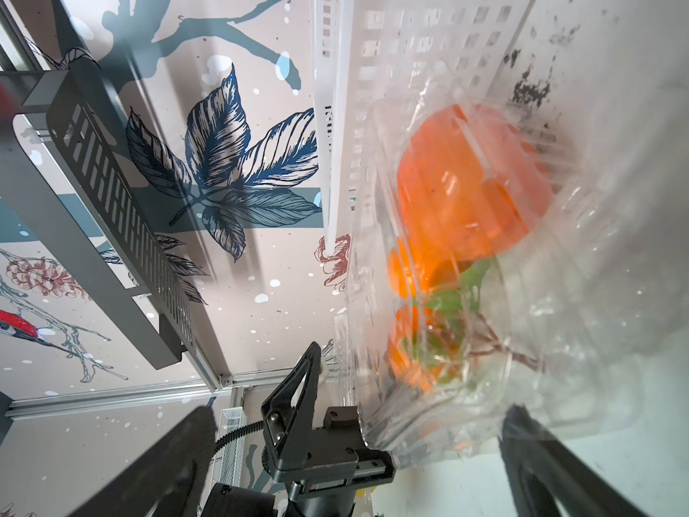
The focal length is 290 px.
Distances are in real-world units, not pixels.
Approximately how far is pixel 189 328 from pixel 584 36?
61.5cm

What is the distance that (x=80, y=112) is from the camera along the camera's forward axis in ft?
1.025

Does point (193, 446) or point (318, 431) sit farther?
point (318, 431)

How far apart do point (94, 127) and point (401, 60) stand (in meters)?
0.365

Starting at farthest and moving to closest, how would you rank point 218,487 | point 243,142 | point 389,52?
1. point 243,142
2. point 218,487
3. point 389,52

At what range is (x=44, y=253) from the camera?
53.6 cm

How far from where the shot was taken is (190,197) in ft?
1.599

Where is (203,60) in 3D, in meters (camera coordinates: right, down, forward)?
(-0.172, -0.225, 0.359)

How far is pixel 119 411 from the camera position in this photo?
0.857 metres

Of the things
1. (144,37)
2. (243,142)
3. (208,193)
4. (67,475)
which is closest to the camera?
(144,37)

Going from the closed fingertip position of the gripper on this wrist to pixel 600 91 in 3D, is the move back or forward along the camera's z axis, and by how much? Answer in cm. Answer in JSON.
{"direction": "forward", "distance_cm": 2.0}

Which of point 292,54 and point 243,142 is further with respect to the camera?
point 243,142

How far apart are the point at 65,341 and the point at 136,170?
20.59 inches

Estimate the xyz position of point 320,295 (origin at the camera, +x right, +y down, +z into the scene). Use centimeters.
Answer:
(-5.6, 8.3, 69.9)

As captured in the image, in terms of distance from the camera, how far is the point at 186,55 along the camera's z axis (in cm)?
35.3

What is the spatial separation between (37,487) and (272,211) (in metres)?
0.891

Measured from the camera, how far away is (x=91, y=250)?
0.321m

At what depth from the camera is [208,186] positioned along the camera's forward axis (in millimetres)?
476

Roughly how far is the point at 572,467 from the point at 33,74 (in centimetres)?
48.2

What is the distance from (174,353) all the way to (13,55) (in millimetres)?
387

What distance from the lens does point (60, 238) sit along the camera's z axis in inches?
11.87

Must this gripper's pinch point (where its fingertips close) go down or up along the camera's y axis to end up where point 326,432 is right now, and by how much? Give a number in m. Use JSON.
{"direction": "down", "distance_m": 0.100}

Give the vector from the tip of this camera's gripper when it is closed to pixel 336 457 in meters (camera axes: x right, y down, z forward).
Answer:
(-0.010, 0.101, 0.142)

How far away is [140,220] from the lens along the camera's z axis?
1.370ft

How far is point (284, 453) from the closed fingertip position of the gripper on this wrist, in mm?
148

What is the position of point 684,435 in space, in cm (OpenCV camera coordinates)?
(11.6, 5.6, 9.4)

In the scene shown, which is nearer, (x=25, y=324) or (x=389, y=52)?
(x=389, y=52)
